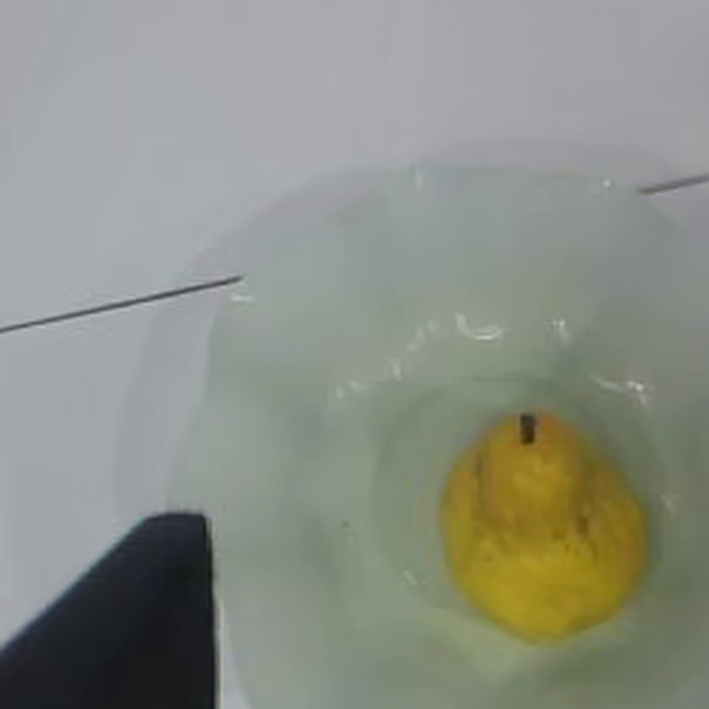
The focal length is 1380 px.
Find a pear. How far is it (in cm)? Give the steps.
Position in the image: (546, 523)
Opposite edges: (463, 454), (619, 609)
Size in the image = sqrt((619 - 463)^2 + (609 - 454)^2) = 220 px
Physical size ≈ 7.2 cm
Depth = focal length * physical size / size in the image = 1380 * 7.2 / 220 = 45.2 cm
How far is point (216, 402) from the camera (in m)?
0.475
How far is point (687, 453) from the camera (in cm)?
50.6
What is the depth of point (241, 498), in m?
0.473
